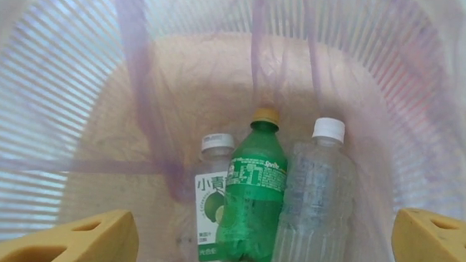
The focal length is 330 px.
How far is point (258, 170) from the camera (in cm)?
32.0
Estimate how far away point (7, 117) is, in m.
0.187
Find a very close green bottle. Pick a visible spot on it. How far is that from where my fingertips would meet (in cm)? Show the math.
Where the fingertips would meet: at (265, 226), depth ≈ 9.4 cm
Very close green bottle: at (246, 234), depth ≈ 31.5 cm
Ahead = object depth - fingertip depth = 31.5 - 9.4 = 22.1 cm
Right of the fingertips ≈ -1.6 cm
Down from the fingertips ≈ 8.9 cm
Distance = √(ahead² + right² + down²) = √(22.1² + (-1.6)² + 8.9²) = 23.9 cm
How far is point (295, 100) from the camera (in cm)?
34.2
